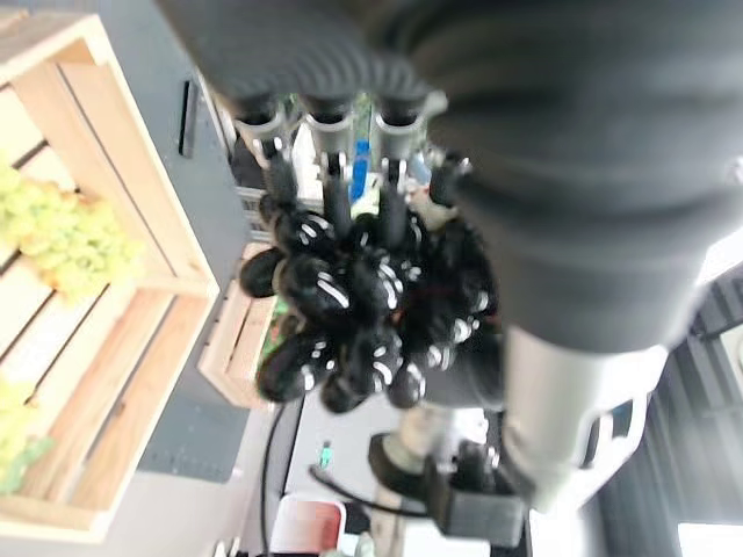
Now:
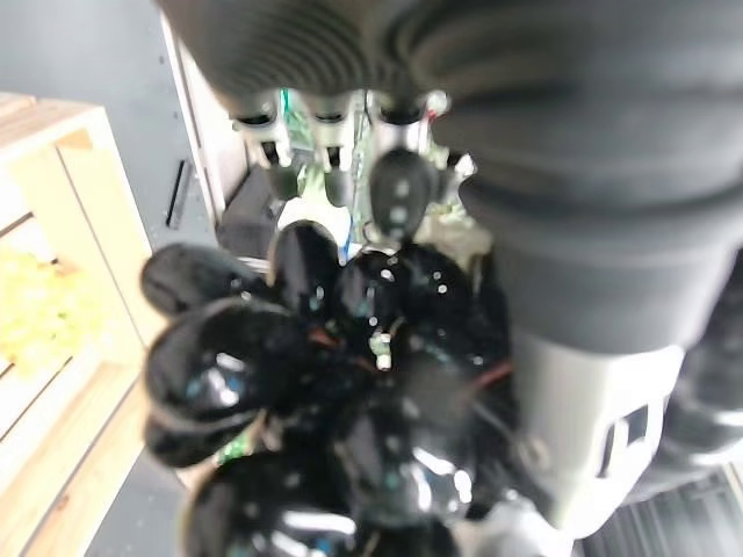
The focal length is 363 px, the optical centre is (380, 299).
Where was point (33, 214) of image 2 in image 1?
[47, 141]
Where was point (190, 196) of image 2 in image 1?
[200, 122]
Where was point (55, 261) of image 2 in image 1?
[77, 190]
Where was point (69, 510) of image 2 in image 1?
[126, 415]
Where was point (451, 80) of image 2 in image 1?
on the gripper
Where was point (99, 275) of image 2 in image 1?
[121, 204]
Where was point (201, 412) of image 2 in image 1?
moved
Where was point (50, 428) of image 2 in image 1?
[100, 348]
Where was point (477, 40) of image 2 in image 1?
on the gripper
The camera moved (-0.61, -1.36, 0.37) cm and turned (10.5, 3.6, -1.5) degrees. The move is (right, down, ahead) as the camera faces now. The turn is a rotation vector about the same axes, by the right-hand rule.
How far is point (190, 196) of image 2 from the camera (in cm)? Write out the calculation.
In image 1: (200, 122)
Lens distortion: small
Without the rotation = (200, 122) rotated by (-10.5, -3.6, 1.5) degrees = (188, 190)
Shift in y = 190 - 196 = -6 px, too small to triangulate
Depth by eye ≈ 74.8 cm
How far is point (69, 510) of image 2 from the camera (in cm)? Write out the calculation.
In image 1: (126, 415)
Lens distortion: small
Without the rotation = (126, 415) rotated by (-10.5, -3.6, 1.5) degrees = (63, 494)
Shift in y = 494 - 510 = -16 px
Pixels from centre = 494 - 299 = 195 px
Depth = (focal length · move down - pixels from centre · move ahead) / shift = (363 · (-1.36) - 195 · 0.37) / (-16) = (-493.68 - 72.15) / (-16) = -565.83 / (-16) = 35.4 cm
